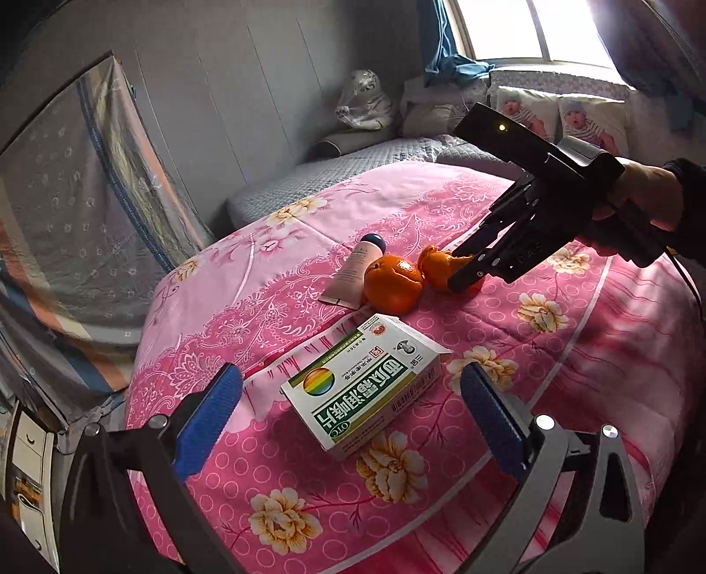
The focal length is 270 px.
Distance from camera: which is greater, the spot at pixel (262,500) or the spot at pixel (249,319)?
spot at pixel (249,319)

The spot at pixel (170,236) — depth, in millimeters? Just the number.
1091

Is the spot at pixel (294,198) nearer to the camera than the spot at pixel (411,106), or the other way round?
spot at pixel (294,198)

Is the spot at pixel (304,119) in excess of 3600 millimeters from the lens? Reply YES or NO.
NO

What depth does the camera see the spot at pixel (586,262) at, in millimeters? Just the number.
208

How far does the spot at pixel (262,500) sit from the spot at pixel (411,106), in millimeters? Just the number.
2271

